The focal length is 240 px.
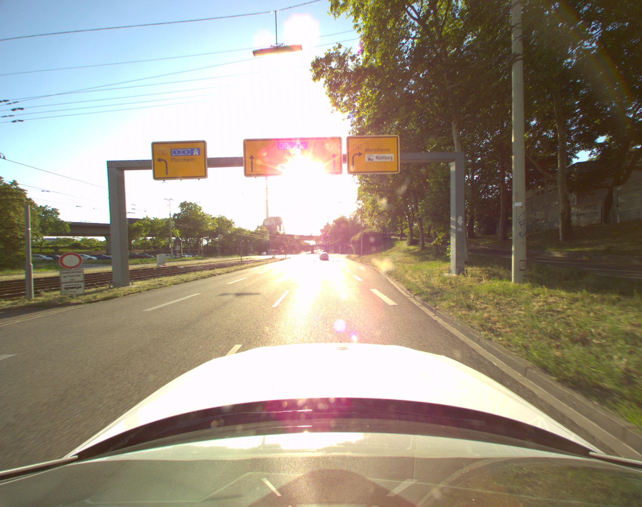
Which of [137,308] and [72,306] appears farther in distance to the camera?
[72,306]

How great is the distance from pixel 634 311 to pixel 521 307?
1512 mm

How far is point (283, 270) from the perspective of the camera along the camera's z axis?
20544 mm

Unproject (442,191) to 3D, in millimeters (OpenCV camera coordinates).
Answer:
(6602, -3379, 13551)

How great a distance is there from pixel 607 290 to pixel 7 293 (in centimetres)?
2214

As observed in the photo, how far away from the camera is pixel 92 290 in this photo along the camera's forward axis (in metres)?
10.3

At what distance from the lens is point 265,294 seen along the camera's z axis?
8898mm

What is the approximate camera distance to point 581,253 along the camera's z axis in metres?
13.2

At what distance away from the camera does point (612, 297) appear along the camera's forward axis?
5071 mm

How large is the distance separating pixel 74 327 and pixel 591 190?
105ft

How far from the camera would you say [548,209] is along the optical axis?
2538 centimetres

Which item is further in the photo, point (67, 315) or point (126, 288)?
point (126, 288)

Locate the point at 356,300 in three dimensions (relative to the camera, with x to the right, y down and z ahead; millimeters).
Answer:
(947, 1484, 7432)

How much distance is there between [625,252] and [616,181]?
1263 cm

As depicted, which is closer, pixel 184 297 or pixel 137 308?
pixel 137 308

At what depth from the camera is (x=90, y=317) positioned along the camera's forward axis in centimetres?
635

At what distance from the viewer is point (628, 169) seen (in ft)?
57.3

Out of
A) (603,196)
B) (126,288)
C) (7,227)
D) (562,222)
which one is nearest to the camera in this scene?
(126,288)

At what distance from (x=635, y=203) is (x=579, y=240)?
483 centimetres

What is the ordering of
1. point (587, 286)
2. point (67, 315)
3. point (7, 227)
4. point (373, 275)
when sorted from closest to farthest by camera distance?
point (587, 286) < point (67, 315) < point (373, 275) < point (7, 227)

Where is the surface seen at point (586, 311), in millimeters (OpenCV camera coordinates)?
(4932, 1105, 4538)

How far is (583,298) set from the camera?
5.33m

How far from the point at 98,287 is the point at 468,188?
64.4ft
